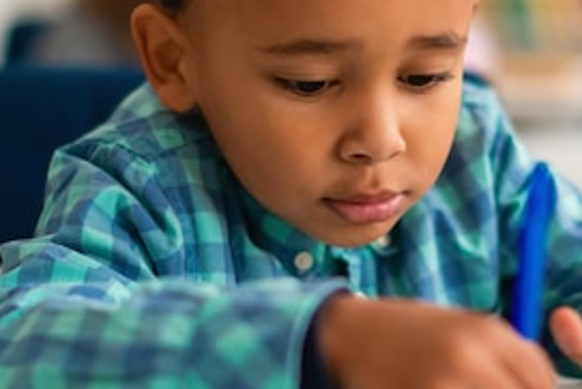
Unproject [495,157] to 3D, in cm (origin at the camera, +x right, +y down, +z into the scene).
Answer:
(15, -3, 125)

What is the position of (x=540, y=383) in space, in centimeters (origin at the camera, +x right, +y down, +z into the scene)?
(11, 8, 73)

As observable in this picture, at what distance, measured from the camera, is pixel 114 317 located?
83 cm

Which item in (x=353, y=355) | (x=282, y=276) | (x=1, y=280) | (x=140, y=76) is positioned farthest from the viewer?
(x=140, y=76)

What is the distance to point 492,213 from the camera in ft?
4.01

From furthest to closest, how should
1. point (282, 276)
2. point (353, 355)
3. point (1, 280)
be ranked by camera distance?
point (282, 276), point (1, 280), point (353, 355)

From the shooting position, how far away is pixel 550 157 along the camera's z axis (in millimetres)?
2599

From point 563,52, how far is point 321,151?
3612mm

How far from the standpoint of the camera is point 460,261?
1.21 meters

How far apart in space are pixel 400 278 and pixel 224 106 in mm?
236

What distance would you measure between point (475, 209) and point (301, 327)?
464 millimetres

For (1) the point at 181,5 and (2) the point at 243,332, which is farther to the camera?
(1) the point at 181,5

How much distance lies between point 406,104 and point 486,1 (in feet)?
11.8

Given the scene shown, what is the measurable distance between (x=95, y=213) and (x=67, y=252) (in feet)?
0.14

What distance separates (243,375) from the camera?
0.78 metres

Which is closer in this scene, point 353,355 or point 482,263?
point 353,355

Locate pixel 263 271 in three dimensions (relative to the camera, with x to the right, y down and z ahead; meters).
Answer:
(-0.02, 0.05, 1.12)

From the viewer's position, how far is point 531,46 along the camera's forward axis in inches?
176

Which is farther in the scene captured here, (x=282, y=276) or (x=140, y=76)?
(x=140, y=76)

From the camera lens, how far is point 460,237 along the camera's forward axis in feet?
3.96

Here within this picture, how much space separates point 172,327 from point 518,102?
2.21m

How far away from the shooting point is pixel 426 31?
0.96 metres

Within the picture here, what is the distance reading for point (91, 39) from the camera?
300 cm
